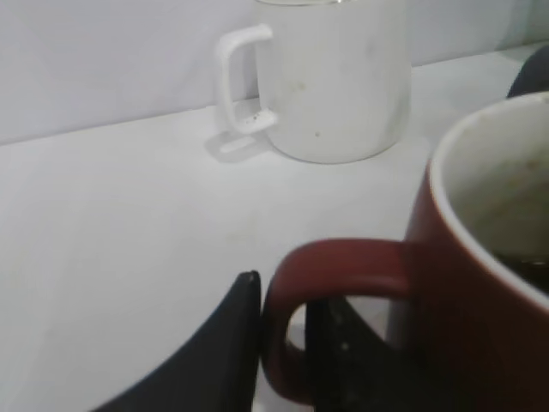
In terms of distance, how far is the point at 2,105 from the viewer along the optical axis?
289 mm

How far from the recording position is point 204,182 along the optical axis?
0.234 metres

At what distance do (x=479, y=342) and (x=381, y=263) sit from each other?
0.080 feet

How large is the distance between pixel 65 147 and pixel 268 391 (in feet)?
0.743

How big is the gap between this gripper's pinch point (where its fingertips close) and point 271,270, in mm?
56

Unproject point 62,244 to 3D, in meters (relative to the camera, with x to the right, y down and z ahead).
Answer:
(-0.103, 0.025, 0.207)

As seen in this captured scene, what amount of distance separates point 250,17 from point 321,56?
109mm

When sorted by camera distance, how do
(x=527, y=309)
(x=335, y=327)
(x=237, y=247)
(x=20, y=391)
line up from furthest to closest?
(x=237, y=247), (x=20, y=391), (x=335, y=327), (x=527, y=309)

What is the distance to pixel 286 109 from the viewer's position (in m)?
0.225

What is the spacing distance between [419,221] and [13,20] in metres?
0.282

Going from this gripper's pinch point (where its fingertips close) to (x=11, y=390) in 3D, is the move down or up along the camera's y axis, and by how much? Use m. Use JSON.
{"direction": "down", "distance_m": 0.033}

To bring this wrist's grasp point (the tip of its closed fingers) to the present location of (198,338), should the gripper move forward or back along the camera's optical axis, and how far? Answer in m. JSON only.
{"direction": "back", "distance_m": 0.037}

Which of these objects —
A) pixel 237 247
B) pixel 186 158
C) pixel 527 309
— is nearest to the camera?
pixel 527 309

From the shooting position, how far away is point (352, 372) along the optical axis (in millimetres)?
72

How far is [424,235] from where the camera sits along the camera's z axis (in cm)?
8.5

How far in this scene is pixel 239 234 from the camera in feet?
0.644

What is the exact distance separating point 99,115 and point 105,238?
0.439ft

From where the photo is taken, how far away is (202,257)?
187 millimetres

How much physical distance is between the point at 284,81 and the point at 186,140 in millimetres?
89

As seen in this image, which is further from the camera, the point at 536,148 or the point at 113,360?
the point at 113,360

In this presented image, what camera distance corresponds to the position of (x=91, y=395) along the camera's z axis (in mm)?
141

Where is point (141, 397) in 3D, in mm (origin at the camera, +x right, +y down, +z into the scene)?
(-20, 31, 63)

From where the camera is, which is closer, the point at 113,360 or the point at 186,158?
the point at 113,360

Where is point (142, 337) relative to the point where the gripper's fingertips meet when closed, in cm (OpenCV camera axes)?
(-5.1, 1.9, 3.7)

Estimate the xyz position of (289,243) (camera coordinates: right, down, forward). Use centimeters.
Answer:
(0.7, 2.3, 18.8)

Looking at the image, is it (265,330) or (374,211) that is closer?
(265,330)

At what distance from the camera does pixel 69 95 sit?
0.294 m
